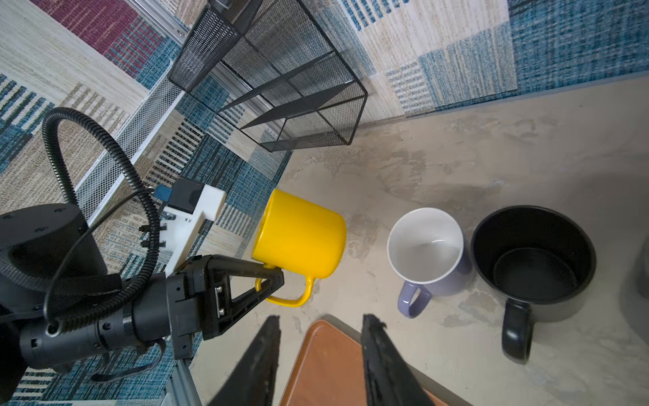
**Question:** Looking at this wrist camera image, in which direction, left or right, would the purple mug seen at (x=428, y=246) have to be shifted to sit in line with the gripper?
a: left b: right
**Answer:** a

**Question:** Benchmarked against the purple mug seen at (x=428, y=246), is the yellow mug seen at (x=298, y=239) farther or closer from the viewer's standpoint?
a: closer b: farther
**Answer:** a

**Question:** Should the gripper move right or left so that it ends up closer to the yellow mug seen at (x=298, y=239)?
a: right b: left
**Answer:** b

